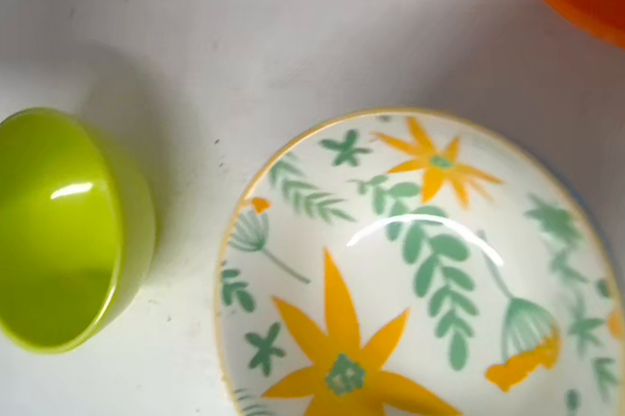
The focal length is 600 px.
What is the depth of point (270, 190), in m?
0.200
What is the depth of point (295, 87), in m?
0.282
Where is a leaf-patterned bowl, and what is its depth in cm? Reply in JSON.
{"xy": [422, 313], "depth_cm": 21.2}
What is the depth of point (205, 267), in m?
0.308
